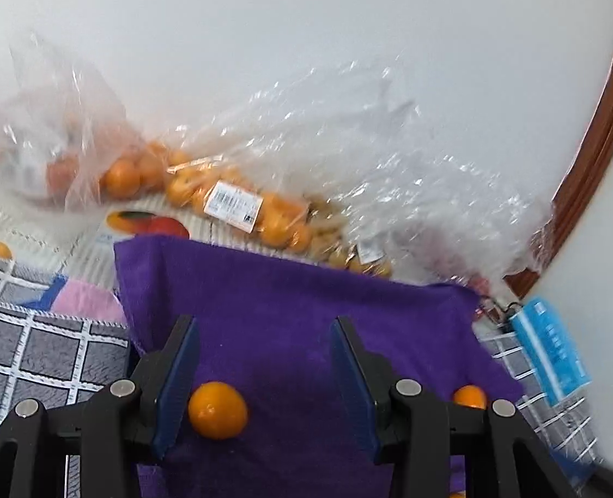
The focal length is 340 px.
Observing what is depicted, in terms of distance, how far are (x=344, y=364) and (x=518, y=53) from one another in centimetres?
55.2

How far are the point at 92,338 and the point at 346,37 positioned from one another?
40.4 cm

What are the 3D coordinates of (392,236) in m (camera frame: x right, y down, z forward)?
(0.098, -0.014, 0.376)

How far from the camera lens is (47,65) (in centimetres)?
15.2

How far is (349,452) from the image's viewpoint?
7.86 inches

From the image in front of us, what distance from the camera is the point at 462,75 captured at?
0.397 m

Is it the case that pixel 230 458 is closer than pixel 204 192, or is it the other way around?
pixel 230 458

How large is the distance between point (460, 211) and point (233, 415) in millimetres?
322

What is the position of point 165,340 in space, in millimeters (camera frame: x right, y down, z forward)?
(-90, 60, 197)

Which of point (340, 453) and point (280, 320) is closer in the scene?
point (340, 453)

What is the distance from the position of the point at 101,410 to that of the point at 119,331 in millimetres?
159

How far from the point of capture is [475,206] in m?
0.338

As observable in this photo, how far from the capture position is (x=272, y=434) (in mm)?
190

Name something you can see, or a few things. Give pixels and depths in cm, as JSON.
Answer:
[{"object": "small orange", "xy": [217, 410], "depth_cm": 15.9}, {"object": "purple towel", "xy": [298, 329], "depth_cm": 27.3}]

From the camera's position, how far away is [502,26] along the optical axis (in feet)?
1.162

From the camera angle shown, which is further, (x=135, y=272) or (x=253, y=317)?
(x=253, y=317)

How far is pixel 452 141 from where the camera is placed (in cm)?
45.8

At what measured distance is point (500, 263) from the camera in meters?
0.497
